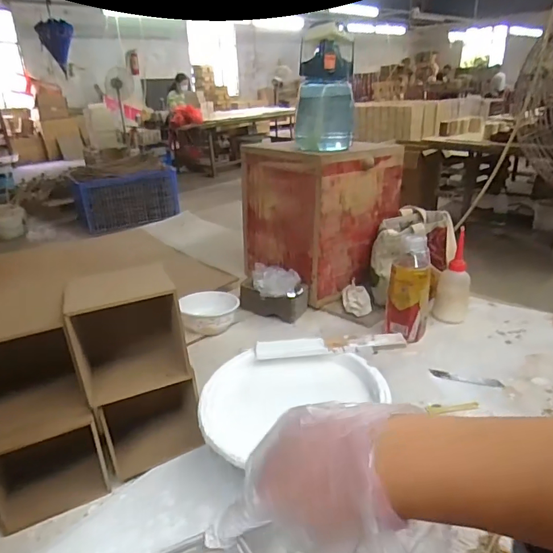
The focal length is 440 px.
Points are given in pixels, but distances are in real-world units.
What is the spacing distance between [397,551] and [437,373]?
50.2 cm

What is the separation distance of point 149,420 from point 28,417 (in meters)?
0.161

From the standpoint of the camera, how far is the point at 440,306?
2.761 feet

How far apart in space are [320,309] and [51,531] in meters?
0.589

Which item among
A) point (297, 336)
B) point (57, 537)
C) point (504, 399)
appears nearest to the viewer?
point (57, 537)

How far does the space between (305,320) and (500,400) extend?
0.372m

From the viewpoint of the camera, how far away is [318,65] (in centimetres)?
80.9

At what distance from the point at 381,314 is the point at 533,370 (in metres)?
0.268

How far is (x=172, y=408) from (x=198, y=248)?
3.250ft

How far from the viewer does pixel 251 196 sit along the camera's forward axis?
0.977m

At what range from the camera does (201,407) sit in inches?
20.24

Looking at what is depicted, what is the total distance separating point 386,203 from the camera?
37.41 inches

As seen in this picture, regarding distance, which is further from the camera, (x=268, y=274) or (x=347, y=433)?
(x=268, y=274)

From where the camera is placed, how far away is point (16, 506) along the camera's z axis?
49.4 cm

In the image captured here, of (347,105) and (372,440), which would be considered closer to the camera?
(372,440)

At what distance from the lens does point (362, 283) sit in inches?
36.59

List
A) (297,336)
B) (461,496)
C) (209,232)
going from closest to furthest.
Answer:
(461,496)
(297,336)
(209,232)

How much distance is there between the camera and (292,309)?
2.794 ft

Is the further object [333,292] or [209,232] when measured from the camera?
[209,232]

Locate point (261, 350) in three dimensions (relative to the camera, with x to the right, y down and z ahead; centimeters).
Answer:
(-2.1, 10.1, 60.1)

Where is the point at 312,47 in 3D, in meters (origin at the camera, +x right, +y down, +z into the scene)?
(0.065, -0.417, 0.800)

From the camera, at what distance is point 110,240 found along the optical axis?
1.238m

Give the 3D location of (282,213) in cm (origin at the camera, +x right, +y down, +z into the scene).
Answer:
(1.2, -13.2, 91.0)
